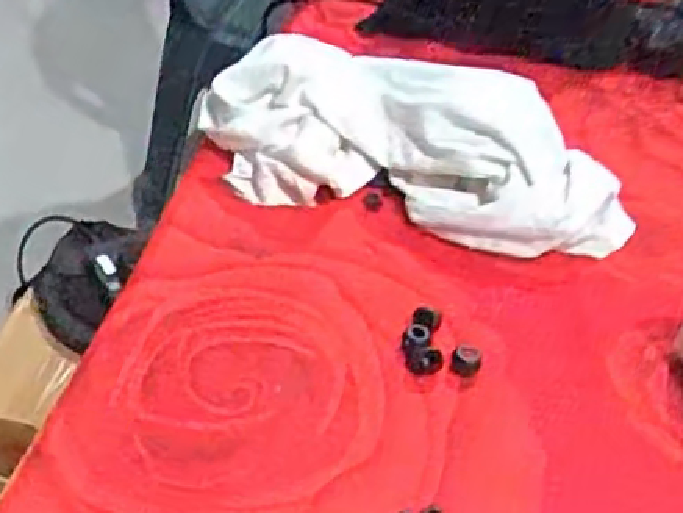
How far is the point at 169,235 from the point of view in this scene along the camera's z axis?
0.505 meters

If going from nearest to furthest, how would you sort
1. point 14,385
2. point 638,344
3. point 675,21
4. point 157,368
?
1. point 157,368
2. point 638,344
3. point 675,21
4. point 14,385

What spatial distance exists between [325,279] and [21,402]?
0.394m

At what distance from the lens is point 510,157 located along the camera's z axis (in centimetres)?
50.7

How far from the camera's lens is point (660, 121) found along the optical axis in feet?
2.136

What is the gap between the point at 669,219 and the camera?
55.2 cm

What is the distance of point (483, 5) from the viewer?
1024mm

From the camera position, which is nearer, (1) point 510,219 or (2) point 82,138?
(1) point 510,219

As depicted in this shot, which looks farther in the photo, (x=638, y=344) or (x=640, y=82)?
(x=640, y=82)

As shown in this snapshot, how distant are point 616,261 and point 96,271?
52.9cm

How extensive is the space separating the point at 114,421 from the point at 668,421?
26.3 cm

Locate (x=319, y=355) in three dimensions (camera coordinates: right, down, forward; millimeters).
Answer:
(-11, 50, 451)

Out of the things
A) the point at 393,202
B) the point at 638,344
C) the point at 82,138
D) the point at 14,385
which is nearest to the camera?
the point at 638,344

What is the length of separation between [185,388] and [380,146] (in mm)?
202

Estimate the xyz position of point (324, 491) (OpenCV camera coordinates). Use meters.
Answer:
(-0.007, 0.102, 0.392)

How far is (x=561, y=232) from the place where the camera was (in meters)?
0.509

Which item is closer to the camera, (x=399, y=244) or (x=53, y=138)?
(x=399, y=244)

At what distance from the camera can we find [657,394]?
0.452 m

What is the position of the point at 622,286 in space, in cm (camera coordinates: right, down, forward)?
(15.6, 1.7, 50.4)

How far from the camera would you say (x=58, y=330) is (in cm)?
83.9

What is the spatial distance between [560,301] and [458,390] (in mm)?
89

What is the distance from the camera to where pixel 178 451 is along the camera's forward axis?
0.401 meters

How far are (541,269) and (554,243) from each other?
17mm
